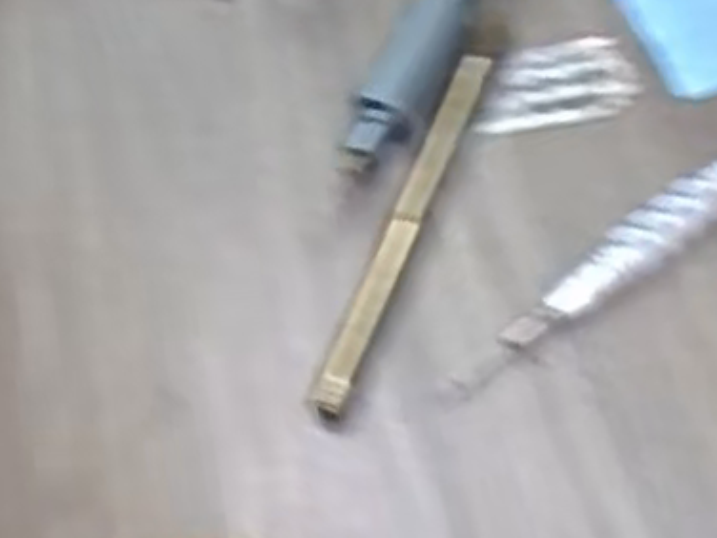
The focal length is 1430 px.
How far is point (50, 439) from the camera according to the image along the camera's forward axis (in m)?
0.314

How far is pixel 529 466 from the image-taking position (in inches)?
12.18

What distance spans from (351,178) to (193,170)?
39 mm

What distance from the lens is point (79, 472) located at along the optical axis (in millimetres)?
312

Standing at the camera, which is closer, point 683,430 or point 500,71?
point 683,430

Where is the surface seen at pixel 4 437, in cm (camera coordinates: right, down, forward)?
(-7.7, 3.7, 31.5)

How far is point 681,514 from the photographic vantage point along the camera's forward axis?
304 mm

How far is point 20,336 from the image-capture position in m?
0.327

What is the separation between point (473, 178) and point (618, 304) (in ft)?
0.153

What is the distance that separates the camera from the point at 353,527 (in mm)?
307

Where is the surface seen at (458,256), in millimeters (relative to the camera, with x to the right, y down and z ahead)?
(23, -3, 327)

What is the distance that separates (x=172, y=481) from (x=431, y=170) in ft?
0.300

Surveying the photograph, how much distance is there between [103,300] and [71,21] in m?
0.085

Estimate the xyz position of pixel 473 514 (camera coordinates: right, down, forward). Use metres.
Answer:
(0.025, 0.052, 0.306)

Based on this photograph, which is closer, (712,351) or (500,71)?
(712,351)

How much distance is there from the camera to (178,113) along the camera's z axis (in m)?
0.352

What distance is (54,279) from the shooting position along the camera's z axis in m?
0.332

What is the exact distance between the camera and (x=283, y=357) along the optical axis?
0.317 m

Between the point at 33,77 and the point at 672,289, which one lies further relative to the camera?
the point at 33,77

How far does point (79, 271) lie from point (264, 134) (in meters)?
0.054

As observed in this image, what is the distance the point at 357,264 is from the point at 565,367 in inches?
2.06
